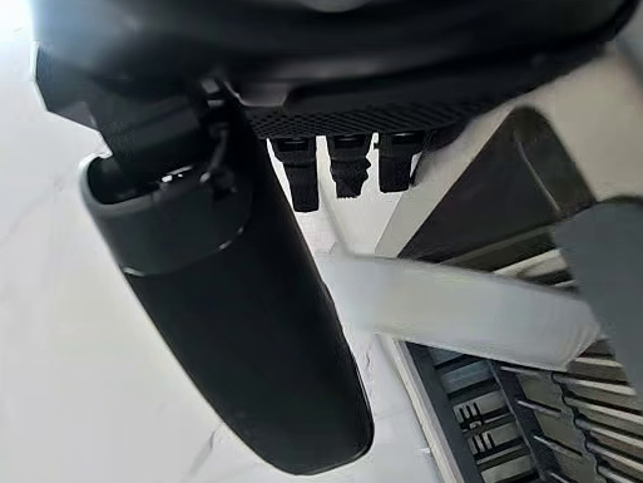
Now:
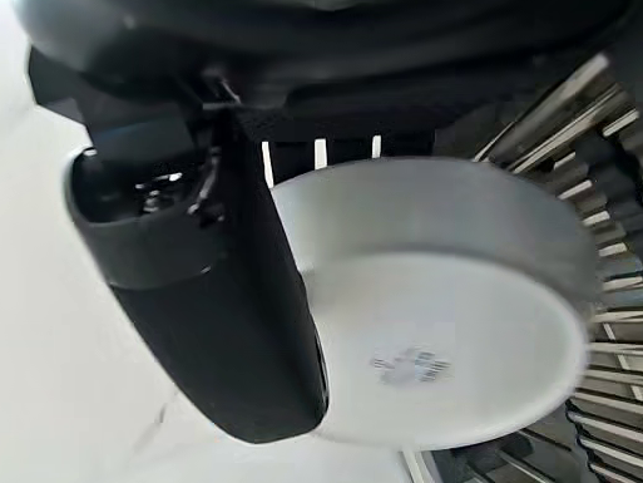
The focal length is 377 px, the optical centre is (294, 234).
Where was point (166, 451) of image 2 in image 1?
[218, 473]
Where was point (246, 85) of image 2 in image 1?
on the gripper
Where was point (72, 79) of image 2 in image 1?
on the gripper
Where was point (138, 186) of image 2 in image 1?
on the gripper
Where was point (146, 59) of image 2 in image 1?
on the gripper
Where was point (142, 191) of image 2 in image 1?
on the gripper
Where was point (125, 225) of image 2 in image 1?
on the gripper
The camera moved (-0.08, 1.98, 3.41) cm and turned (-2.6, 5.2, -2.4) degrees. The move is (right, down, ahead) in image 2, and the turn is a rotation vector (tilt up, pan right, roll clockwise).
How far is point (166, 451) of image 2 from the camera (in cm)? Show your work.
Same point in image 1: (218, 473)
Lens distortion: small
Without the rotation = (218, 473) rotated by (2.6, -5.2, 2.4) degrees = (175, 451)
Shift in x = 175 − 166 = 9 px, too small to triangulate
Depth by eye ≈ 44.3 cm
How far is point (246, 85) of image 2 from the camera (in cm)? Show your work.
Same point in image 1: it moves with the camera, so can't triangulate
Depth by eye ≈ 5.1 cm
